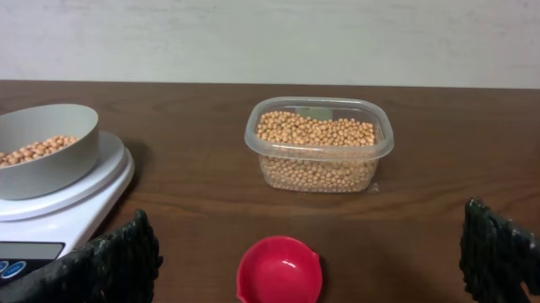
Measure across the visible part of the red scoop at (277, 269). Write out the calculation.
Physical size ≈ 6.4 cm
Endpoints: (238, 269), (321, 269)
Apparent size = 321 - 238 = 83 px
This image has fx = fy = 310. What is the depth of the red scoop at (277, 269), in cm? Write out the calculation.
Distance from the camera = focal length * physical size / apparent size = 310 * 6.4 / 83 = 23.9 cm
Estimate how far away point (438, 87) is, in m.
0.627
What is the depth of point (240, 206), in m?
0.336
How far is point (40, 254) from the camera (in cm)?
25.7
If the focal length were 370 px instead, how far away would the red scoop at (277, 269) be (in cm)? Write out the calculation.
Distance from the camera = focal length * physical size / apparent size = 370 * 6.4 / 83 = 28.5 cm
